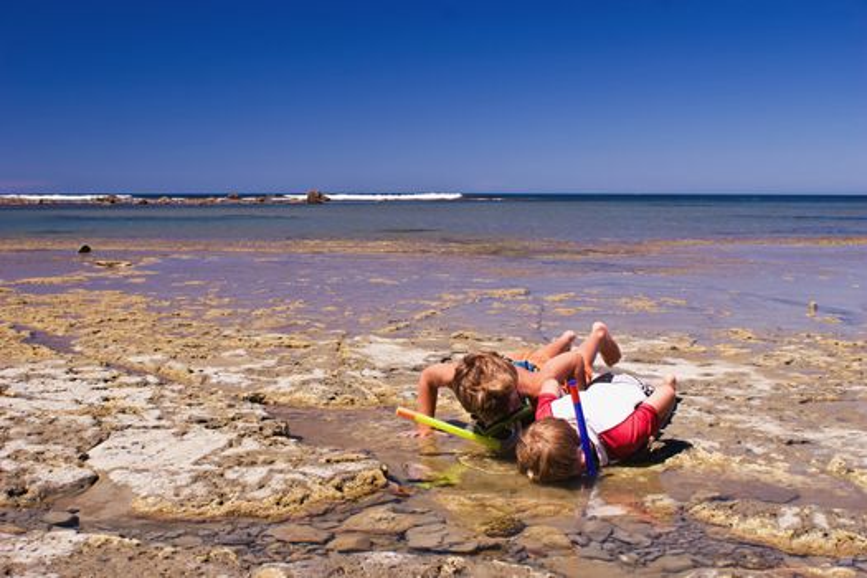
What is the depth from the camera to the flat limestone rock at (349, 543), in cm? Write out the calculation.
Opposite edges: (326, 545), (372, 544)
True span across the line of sight ≈ 16.3 cm
Span in pixels = sqrt((372 - 326)^2 + (545 - 544)^2) = 46 px
Focal length ≈ 760 px
Depth = focal length * true span / span in pixels = 760 * 16.3 / 46 = 269.3 cm
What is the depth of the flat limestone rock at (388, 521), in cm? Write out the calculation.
Opposite edges: (349, 516), (438, 520)
True span across the line of sight ≈ 33.9 cm
Span in pixels = sqrt((438 - 349)^2 + (520 - 516)^2) = 89 px
Depth = focal length * true span / span in pixels = 760 * 33.9 / 89 = 289.5 cm
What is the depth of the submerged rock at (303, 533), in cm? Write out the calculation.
Opposite edges: (267, 532), (331, 534)
True span across the line of sight ≈ 23.2 cm
Span in pixels = sqrt((331 - 267)^2 + (534 - 532)^2) = 64 px
Depth = focal length * true span / span in pixels = 760 * 23.2 / 64 = 275.5 cm
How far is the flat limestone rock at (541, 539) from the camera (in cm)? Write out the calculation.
Opposite edges: (517, 539), (571, 540)
True span across the line of sight ≈ 19.1 cm
Span in pixels = sqrt((571 - 517)^2 + (540 - 539)^2) = 54 px
Depth = focal length * true span / span in pixels = 760 * 19.1 / 54 = 268.8 cm
